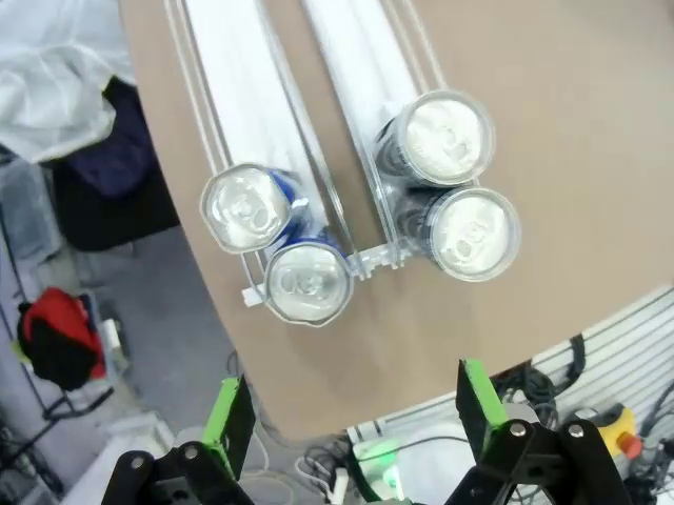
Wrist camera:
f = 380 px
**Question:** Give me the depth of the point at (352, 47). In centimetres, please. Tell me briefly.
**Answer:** From the lens, the point at (352, 47) is about 31.8 centimetres away.

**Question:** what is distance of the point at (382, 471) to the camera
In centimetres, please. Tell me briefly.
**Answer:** The range from the camera to the point at (382, 471) is 54.7 centimetres.

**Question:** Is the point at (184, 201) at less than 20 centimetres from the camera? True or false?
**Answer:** false

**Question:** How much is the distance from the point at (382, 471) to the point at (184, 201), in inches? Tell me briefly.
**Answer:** From the point at (382, 471) to the point at (184, 201) it is 19.2 inches.

